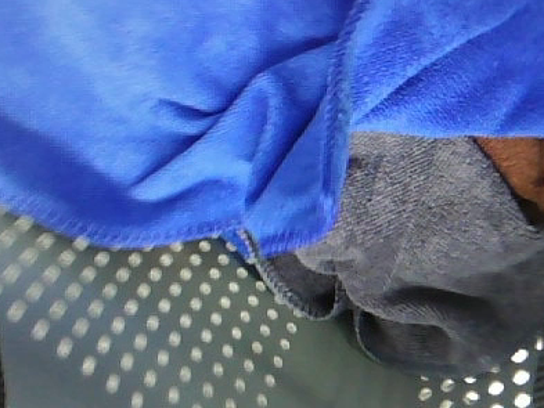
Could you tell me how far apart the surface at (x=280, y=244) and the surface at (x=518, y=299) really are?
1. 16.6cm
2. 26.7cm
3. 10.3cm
3. 10.3cm
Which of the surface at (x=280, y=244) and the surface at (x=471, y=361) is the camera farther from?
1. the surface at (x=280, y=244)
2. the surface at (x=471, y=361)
2. the surface at (x=471, y=361)
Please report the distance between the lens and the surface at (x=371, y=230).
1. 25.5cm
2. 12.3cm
1. 25.5cm
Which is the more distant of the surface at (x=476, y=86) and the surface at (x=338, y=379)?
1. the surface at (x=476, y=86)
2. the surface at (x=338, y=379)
2. the surface at (x=338, y=379)
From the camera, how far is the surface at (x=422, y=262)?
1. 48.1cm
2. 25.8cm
2. 25.8cm
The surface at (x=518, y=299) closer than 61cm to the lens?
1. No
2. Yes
2. Yes
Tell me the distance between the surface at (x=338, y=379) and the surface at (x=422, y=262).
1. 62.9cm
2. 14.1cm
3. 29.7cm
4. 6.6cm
4. 6.6cm
